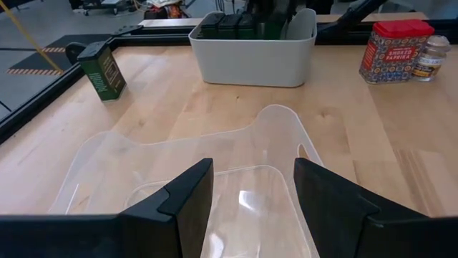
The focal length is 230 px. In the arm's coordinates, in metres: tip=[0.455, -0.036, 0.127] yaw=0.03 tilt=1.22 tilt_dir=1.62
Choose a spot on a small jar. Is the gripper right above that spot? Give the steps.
Small jar: pixel (433, 56)
Spot straight below the gripper: below the image
Gap right in the image ≈ 0.280 m
Gap up in the image ≈ 0.252 m
Image right, in the arm's axes = (cos(yaw), sin(yaw)) = (cos(0.03), sin(0.03)) = (1.000, 0.030)
Image up, in the arm's axes = (-sin(yaw), cos(yaw)) = (-0.030, 1.000)
Move = gap right · image right + gap up · image up = 0.280 · (1.000, 0.030) + 0.252 · (-0.030, 1.000) = (0.272, 0.260) m
New position = tip + move = (0.455, -0.036) + (0.272, 0.260) = (0.727, 0.224) m
Length of the move = √(0.272² + 0.260²) = 0.376 m
Lined up (within 0.02 m)? 0.376 ≥ 0.02, so no
